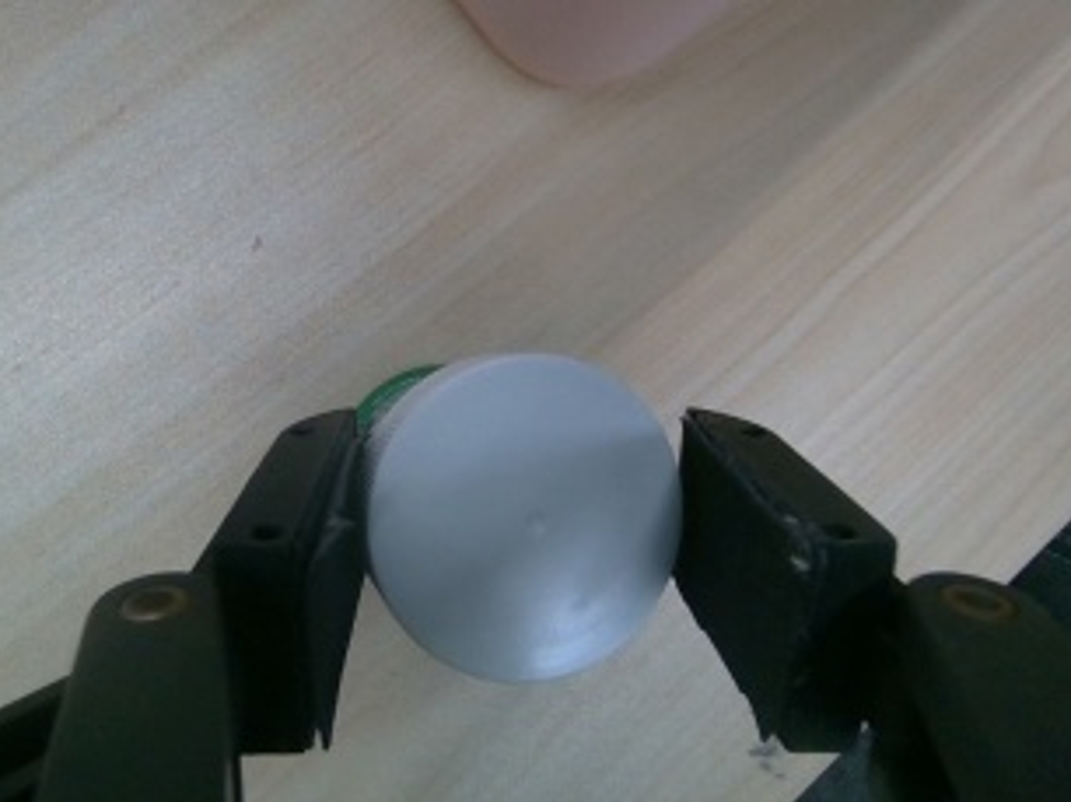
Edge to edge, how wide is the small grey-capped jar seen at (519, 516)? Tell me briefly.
Somewhere near 3.7 centimetres.

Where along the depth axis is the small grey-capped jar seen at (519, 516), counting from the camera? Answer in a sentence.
The depth is 8.4 centimetres.

